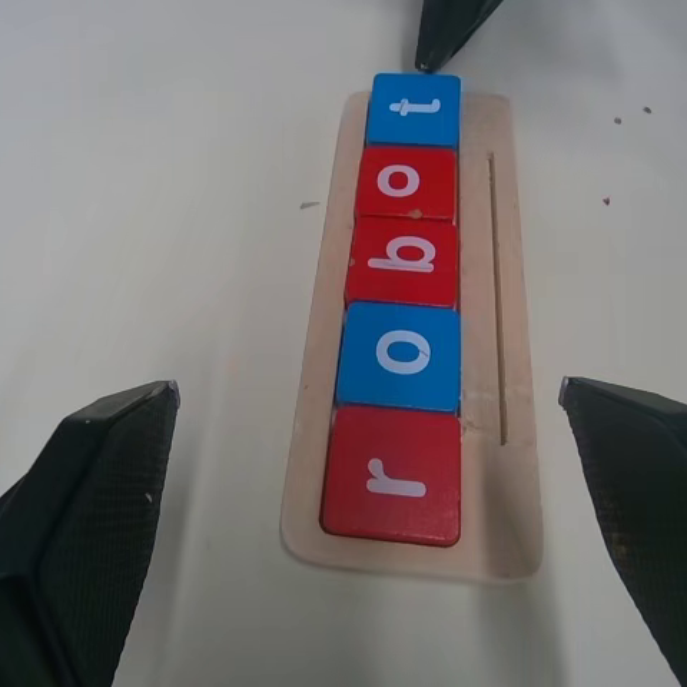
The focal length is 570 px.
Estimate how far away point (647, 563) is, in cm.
7.7
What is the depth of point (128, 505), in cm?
7.9
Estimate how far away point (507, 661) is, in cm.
10.9
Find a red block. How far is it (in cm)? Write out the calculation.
Position in the image: (391, 487)
Opposite edges: (327, 469), (459, 481)
Span in the image = sqrt((459 - 327)**2 + (481 - 469)**2) = 133 px
Real span ~ 2.8 cm
Depth = focal length * real span / span in the image = 570 * 2.8 / 133 = 12.0 cm
